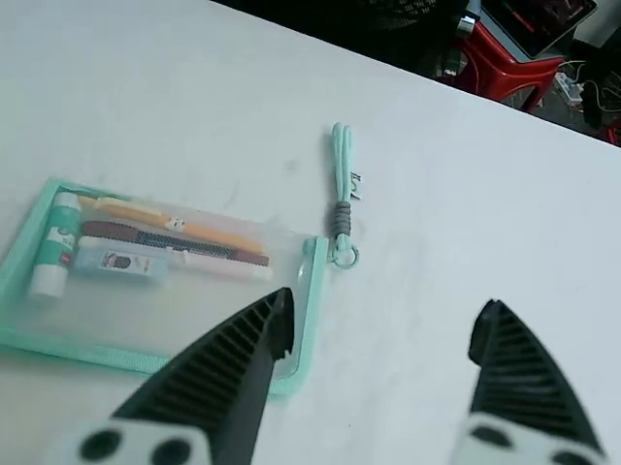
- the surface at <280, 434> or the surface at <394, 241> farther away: The surface at <394, 241>
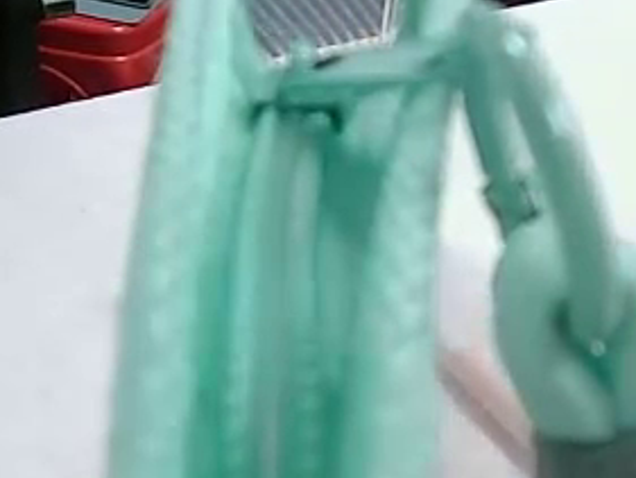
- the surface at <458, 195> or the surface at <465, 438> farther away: The surface at <458, 195>
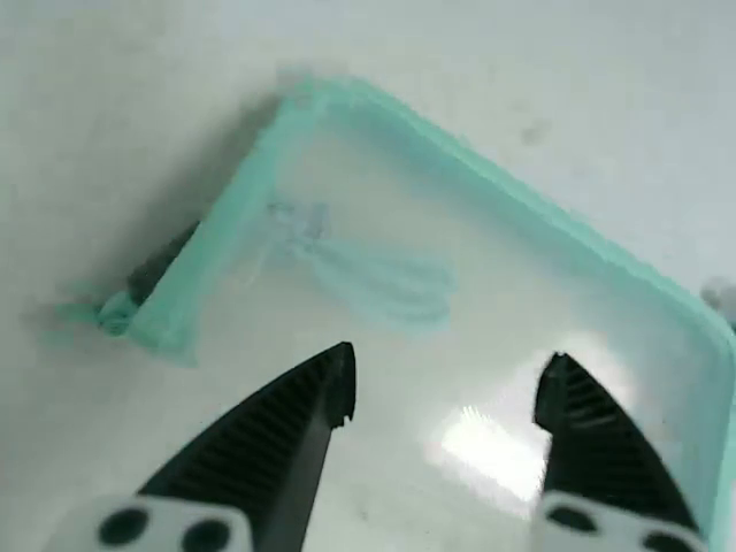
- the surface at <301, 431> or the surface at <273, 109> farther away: The surface at <273, 109>
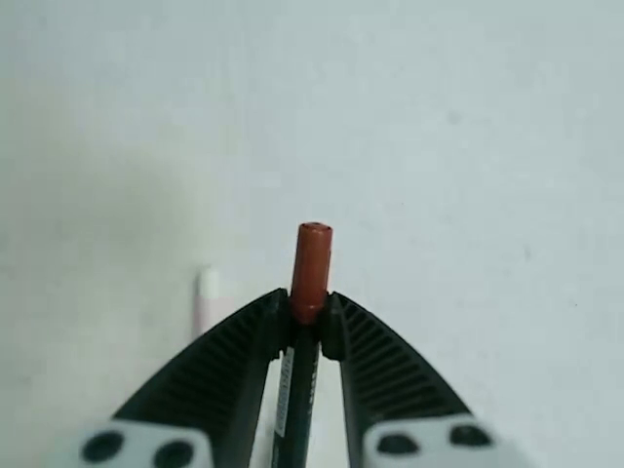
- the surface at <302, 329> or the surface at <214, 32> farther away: The surface at <214, 32>
